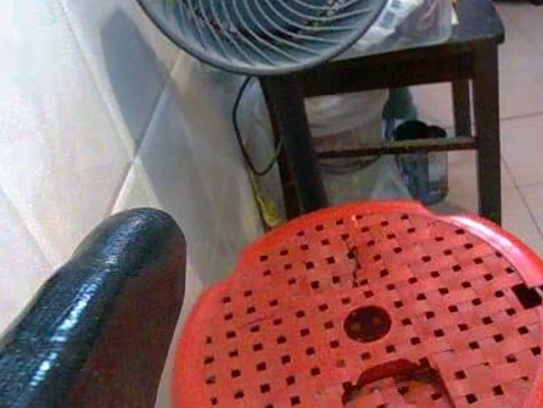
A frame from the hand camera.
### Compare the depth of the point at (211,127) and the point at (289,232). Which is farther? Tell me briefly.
The point at (211,127), I'd say.

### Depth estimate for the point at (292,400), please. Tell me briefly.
Roughly 0.375m from the viewpoint.

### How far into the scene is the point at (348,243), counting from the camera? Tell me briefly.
Depth: 0.472m.

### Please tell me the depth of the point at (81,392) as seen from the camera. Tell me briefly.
About 0.066m.

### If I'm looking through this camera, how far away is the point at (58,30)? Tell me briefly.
Depth: 0.484m.

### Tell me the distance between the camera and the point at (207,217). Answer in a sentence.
I'd estimate 0.781m.

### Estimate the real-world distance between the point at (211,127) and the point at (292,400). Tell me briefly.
Close to 0.553m.

